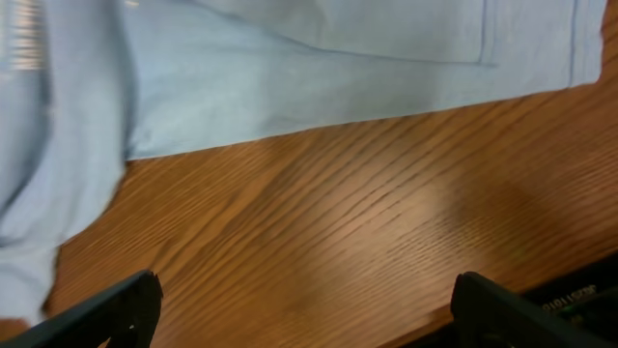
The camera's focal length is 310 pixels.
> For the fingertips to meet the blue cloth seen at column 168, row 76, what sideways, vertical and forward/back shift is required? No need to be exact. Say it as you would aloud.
left nine centimetres; up four centimetres; forward fifteen centimetres
